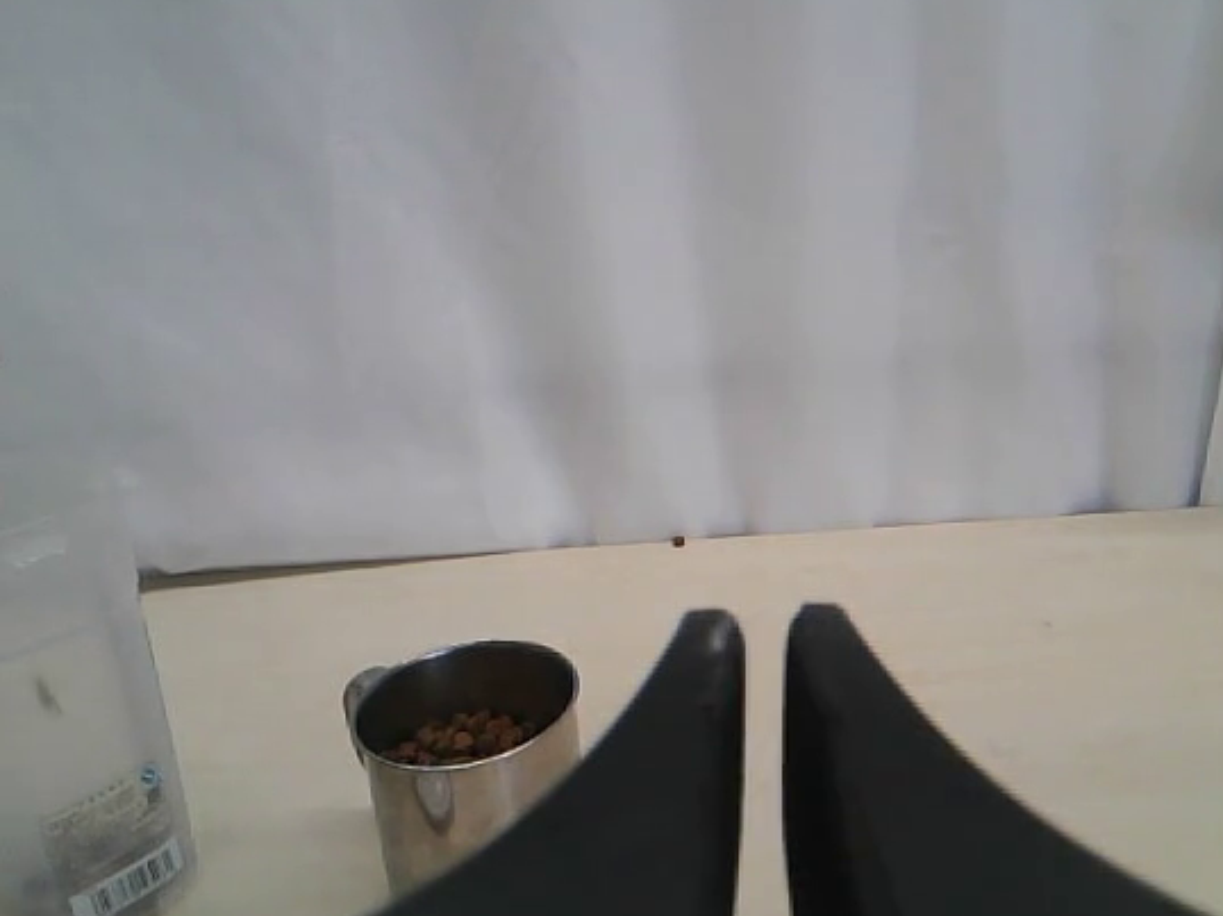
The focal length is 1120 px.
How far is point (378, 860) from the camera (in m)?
0.46
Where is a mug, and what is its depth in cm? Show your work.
Location: (437, 812)
Endpoints: (370, 784), (575, 731)
Size in the image = sqrt((575 - 370)^2 + (784 - 731)^2) = 212 px
Actual size ≈ 7.3 cm
Depth = focal length * actual size / size in the image = 1120 * 7.3 / 212 = 38.6 cm
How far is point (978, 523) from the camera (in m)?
0.74
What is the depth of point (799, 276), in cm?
67.8
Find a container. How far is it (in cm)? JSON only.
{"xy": [98, 858], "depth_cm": 40.6}
